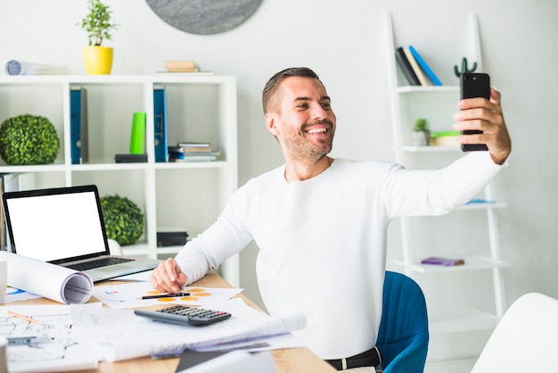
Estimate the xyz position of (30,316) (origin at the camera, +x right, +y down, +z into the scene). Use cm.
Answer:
(-51, 27, 139)

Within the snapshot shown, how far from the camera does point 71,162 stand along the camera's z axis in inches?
118

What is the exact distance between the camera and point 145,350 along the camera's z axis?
3.65 feet

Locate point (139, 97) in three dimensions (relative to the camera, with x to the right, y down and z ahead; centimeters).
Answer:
(-68, -43, 330)

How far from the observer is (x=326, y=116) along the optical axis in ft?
6.88

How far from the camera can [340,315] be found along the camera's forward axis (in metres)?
1.89

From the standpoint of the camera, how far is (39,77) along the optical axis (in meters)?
2.90

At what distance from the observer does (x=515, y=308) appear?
1.34 meters

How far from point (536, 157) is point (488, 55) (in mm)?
645

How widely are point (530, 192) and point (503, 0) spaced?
1097 mm

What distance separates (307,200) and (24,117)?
1557mm

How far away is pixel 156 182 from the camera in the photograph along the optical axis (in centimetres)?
333

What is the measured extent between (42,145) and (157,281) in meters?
1.48

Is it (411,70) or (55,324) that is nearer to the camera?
(55,324)

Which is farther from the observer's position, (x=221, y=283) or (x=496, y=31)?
(x=496, y=31)

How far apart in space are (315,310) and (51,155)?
1.60m

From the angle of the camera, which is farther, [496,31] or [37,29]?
[496,31]

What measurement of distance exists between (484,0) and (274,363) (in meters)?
3.25

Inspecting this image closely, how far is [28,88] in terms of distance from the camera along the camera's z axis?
10.4 feet

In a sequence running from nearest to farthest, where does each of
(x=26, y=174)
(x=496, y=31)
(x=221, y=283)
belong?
(x=221, y=283) → (x=26, y=174) → (x=496, y=31)

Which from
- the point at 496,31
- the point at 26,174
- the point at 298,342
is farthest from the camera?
the point at 496,31

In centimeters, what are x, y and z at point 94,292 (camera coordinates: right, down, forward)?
(-46, 26, 168)

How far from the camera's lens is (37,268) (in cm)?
162
